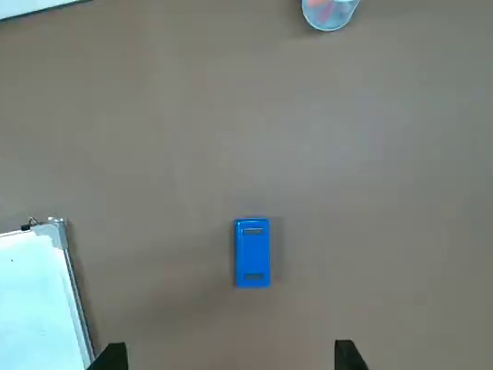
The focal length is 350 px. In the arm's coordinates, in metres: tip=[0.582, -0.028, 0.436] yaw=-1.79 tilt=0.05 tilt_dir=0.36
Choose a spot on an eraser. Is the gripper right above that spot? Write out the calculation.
Eraser: pixel (252, 253)
Spot straight below the gripper: (256, 237)
Gap right in the image: about -0.007 m
Gap up in the image: about -0.025 m
Image right, in the arm's axes = (cos(yaw), sin(yaw)) = (cos(-1.79), sin(-1.79)) = (-0.217, -0.976)
Image up, in the arm's axes = (-sin(yaw), cos(yaw)) = (0.976, -0.217)
Move = gap right * image right + gap up * image up = -0.007 * (-0.217, -0.976) + (-0.025) * (0.976, -0.217) = (-0.023, 0.012) m
New position = tip + move = (0.582, -0.028) + (-0.023, 0.012) = (0.559, -0.016) m
Length of the move = sqrt((-0.023)^2 + 0.012^2) = 0.026 m
Lined up (within 0.02 m)? 0.026 >= 0.02, so no
